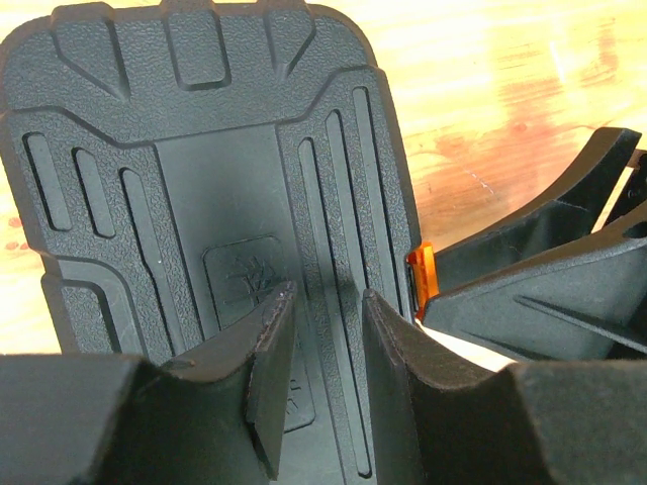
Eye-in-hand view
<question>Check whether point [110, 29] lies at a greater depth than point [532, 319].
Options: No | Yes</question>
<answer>No</answer>
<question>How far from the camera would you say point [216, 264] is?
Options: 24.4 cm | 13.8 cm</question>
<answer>13.8 cm</answer>
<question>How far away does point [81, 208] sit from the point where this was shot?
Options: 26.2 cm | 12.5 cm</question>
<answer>12.5 cm</answer>
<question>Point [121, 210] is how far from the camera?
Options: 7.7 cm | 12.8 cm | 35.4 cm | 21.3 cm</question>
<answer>12.8 cm</answer>
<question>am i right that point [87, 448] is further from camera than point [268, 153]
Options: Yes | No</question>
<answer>No</answer>
